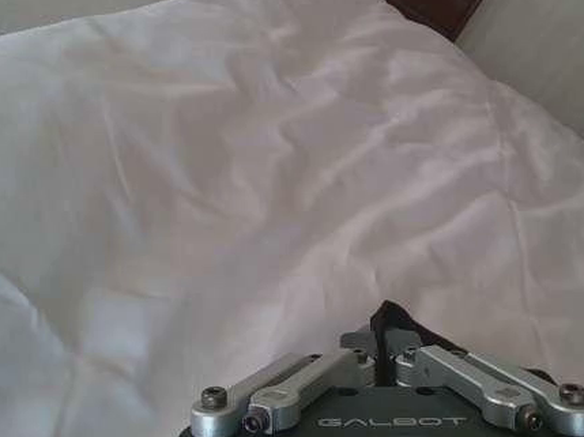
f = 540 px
need distance the spot at (185, 237) to the spot at (170, 286)
In cm, please. A rough figure will do. Say it as you would aloud.
Four centimetres
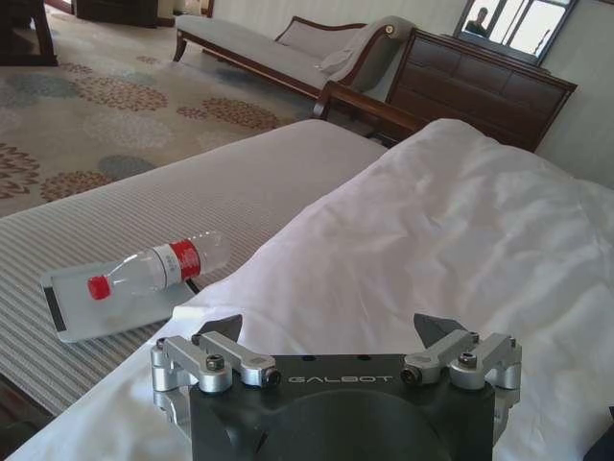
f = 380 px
need distance the spot at (561, 105) to the spot at (599, 96)
In cm, please. A rough figure will do. Say it as you would aloud.
Fifty-five centimetres
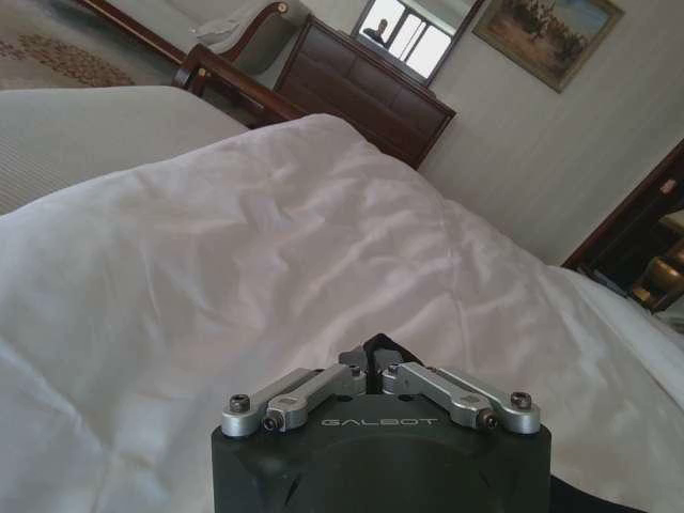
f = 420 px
need distance the spot at (320, 314) to the spot at (375, 143)
In cm, please. A rough figure will do. Say it as you would aloud.
Two hundred sixty-three centimetres
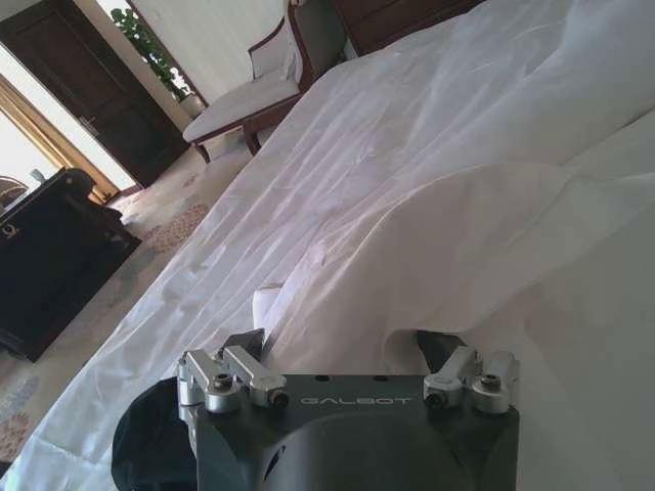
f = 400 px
need distance the spot at (113, 147) to the spot at (135, 242)
In cm, please. A rough figure will do. Say it as you would aloud.
One hundred seventy-two centimetres
